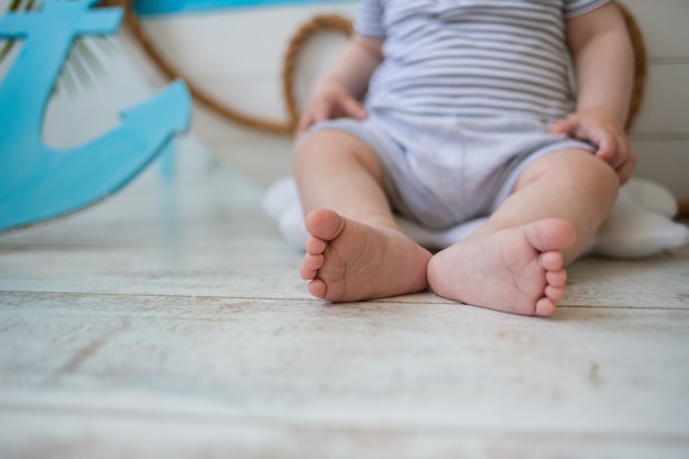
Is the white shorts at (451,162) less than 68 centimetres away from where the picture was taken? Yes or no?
no
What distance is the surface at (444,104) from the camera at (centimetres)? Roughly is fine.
It's roughly 91 centimetres from the lens.
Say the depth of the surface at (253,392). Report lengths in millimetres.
The surface at (253,392) sits about 569 millimetres away.
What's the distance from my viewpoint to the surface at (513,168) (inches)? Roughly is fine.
The depth is 33 inches.
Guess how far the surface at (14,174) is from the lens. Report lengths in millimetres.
951 millimetres from the camera.
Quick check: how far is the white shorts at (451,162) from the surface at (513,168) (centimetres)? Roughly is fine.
It comes to 6 centimetres.
